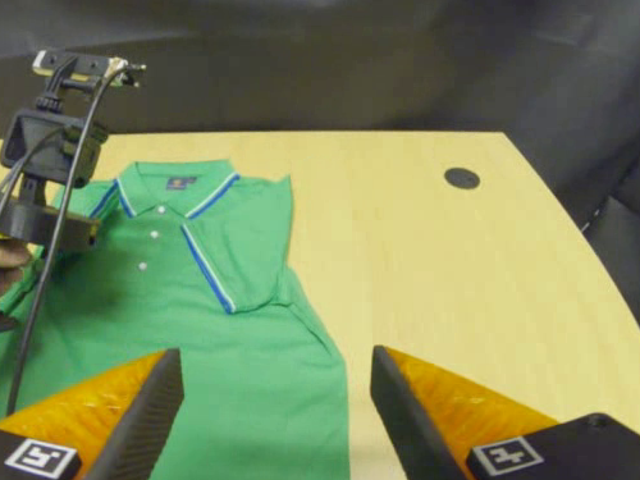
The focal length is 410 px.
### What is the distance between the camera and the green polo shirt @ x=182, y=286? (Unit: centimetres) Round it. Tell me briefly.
It's roughly 41 centimetres from the lens.

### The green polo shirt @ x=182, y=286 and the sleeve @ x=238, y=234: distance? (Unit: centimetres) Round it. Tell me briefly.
The distance is about 10 centimetres.

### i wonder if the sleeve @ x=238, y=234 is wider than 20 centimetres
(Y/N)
N.

